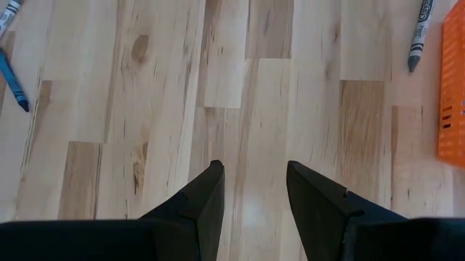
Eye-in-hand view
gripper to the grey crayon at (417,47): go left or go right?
right

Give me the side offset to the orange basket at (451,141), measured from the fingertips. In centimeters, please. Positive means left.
-15.2

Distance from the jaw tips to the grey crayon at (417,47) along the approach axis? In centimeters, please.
11.8

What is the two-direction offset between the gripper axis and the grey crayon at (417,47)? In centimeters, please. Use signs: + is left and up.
(-14.5, 5.2)

